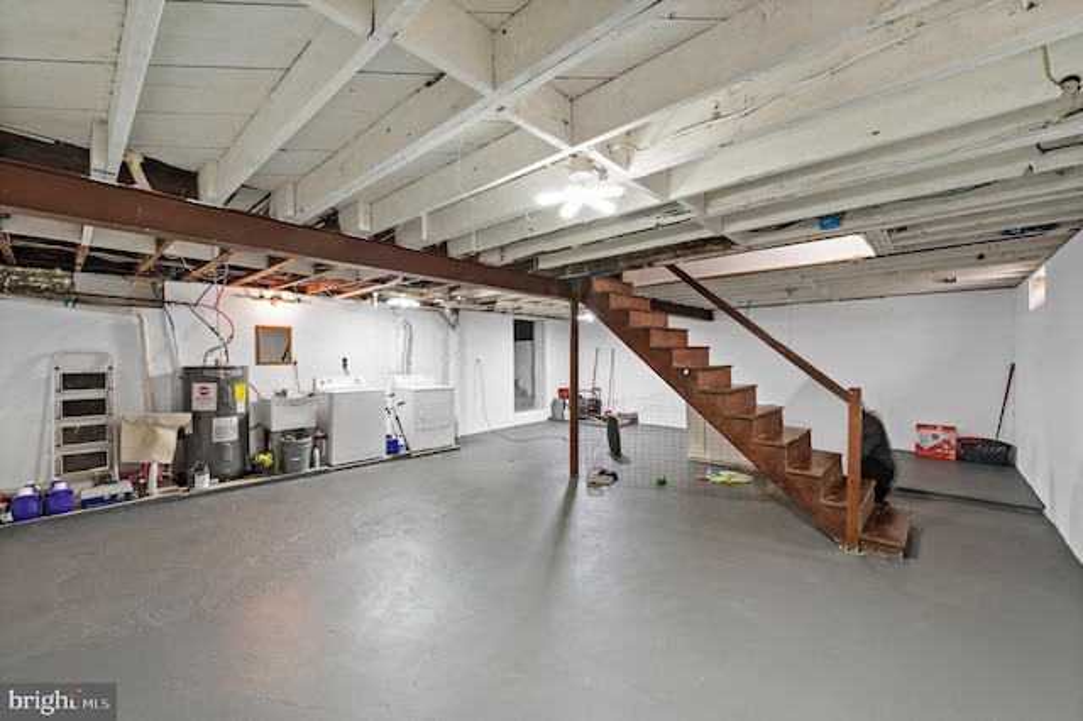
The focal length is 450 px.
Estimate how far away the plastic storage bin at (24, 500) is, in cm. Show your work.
Endpoints: (28, 483), (28, 520)
True size ≈ 30.5 cm
Size in the image = 520 - 483 = 37 px
Distance from the camera = focal length × true size / size in the image = 450 × 30.5 / 37 = 370.9 cm
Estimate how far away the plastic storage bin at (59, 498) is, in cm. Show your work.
Endpoints: (59, 480), (59, 514)
True size ≈ 29.8 cm
Size in the image = 514 - 480 = 34 px
Distance from the camera = focal length × true size / size in the image = 450 × 29.8 / 34 = 394.4 cm
